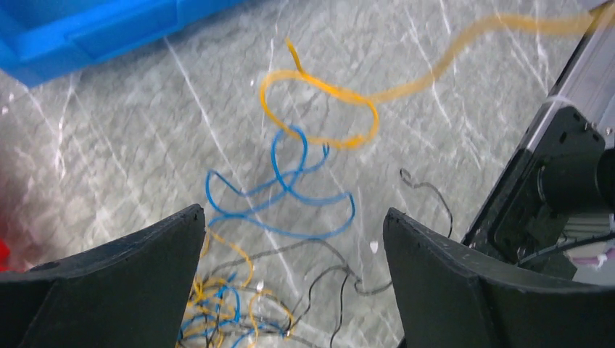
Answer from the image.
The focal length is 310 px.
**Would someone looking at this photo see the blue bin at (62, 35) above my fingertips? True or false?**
true

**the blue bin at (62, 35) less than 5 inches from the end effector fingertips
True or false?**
false

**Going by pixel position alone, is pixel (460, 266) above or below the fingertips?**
below

